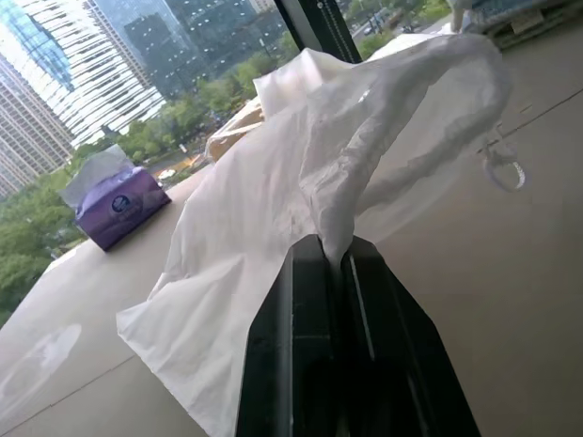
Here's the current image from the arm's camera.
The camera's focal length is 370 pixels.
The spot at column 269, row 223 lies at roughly 5.9 inches from the camera.
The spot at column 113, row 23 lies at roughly 32.1 inches from the camera.
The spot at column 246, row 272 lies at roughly 6.2 inches from the camera.
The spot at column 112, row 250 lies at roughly 19.9 inches from the camera.
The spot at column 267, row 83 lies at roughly 17.3 inches from the camera.
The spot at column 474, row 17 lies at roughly 13.0 inches from the camera.
